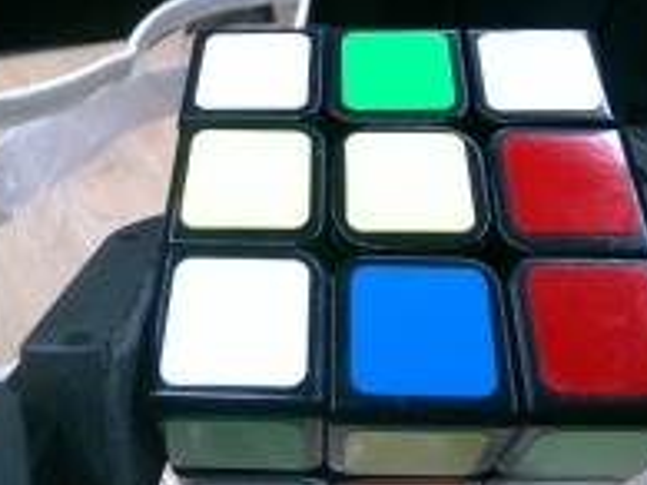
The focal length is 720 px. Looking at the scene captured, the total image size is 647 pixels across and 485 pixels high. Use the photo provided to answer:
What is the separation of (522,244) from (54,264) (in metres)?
0.385

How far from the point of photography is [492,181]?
8.7 cm

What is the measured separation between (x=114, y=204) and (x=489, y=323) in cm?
41.9

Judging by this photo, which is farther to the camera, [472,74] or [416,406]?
[472,74]

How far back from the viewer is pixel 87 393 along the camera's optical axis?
6.7 centimetres

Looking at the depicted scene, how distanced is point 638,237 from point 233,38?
0.060m

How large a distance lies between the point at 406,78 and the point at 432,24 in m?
1.640

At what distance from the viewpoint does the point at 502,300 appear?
0.079 m

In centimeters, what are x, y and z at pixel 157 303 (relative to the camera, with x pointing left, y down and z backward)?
(1.8, 0.7, -7.8)

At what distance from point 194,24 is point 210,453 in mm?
227

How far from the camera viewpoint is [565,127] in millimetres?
92

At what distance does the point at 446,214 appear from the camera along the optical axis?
0.277 ft

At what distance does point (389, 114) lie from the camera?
93 millimetres

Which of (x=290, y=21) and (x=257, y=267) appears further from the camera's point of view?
(x=290, y=21)

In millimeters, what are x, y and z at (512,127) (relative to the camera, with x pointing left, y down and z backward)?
(-24, -15, -92)

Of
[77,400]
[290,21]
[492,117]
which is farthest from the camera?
[290,21]

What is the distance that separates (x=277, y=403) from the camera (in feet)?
0.238

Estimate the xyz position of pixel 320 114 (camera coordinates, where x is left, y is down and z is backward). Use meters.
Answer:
(0.000, -0.017, -0.093)

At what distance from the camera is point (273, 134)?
91 millimetres

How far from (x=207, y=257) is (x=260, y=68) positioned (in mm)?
30

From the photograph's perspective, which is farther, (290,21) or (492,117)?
(290,21)

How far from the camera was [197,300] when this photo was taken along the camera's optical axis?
78mm

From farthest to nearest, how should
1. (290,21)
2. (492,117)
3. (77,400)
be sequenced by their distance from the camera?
1. (290,21)
2. (492,117)
3. (77,400)
